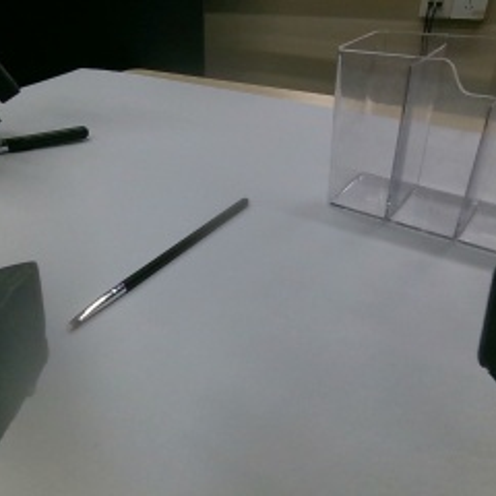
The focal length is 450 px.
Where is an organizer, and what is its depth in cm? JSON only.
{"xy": [468, 112], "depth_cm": 22.5}
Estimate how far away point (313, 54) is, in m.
1.551
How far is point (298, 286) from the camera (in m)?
0.241
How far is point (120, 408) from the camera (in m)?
0.187
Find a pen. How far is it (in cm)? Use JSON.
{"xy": [137, 277], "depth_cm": 25.3}
